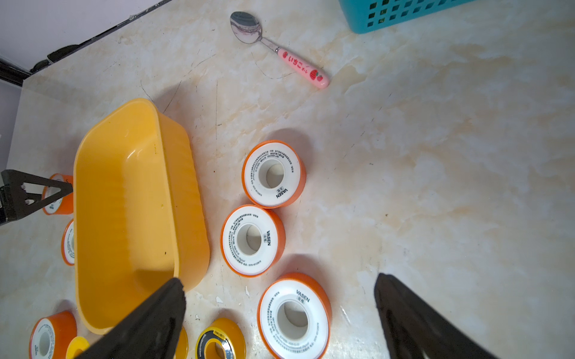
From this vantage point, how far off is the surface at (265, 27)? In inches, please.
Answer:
11.6
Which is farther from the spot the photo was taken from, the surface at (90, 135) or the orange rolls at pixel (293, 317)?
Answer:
surface at (90, 135)
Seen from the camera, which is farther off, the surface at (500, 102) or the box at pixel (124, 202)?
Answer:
box at pixel (124, 202)
